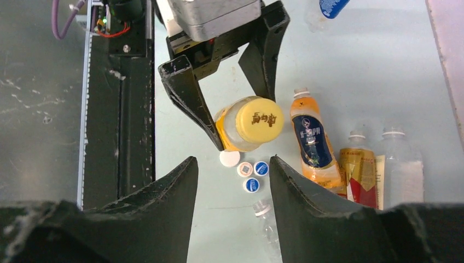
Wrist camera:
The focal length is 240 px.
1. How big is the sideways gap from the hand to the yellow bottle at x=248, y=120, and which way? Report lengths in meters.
0.010 meters to the right
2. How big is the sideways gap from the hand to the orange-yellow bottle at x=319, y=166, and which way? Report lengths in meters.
0.160 meters to the right
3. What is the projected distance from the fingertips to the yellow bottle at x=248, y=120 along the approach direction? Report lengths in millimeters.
21 millimeters
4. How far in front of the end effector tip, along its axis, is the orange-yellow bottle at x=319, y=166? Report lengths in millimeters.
146 millimeters
